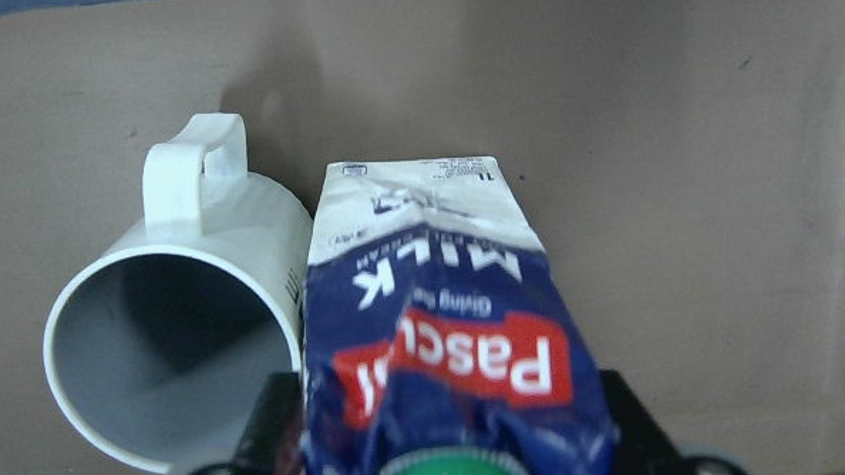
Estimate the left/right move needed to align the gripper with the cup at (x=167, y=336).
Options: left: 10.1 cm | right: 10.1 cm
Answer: left: 10.1 cm
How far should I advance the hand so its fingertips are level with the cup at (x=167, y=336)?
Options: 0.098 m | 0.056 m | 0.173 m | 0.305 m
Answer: 0.098 m
